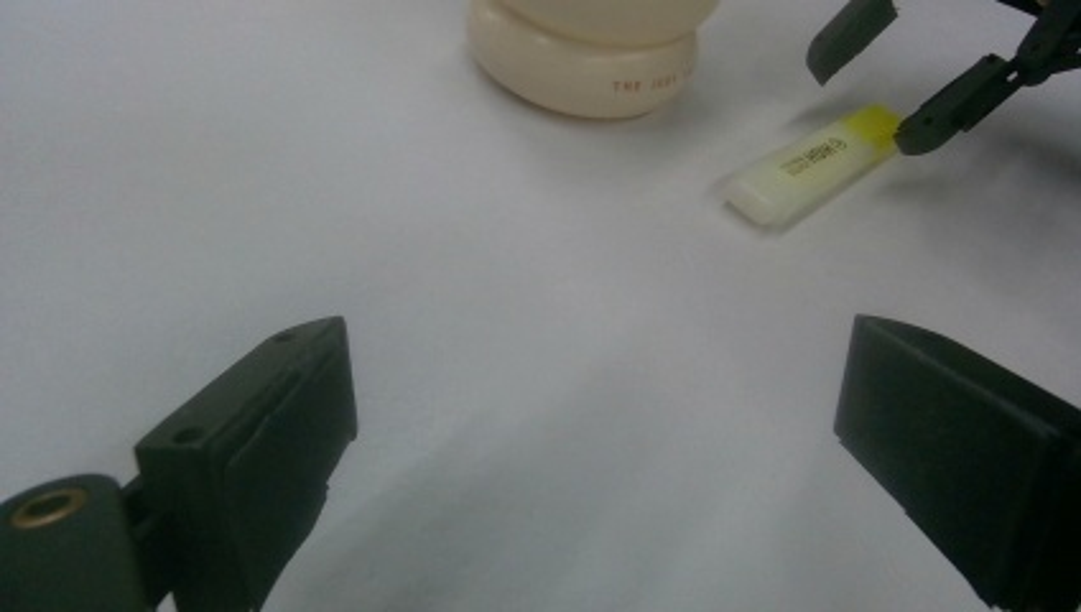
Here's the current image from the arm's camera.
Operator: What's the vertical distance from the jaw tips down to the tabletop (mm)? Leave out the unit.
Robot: 39
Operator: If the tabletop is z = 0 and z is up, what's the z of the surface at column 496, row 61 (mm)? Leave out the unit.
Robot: 15
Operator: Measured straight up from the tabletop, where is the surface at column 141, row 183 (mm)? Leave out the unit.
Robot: 0
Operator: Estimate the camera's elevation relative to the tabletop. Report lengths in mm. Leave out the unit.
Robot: 129
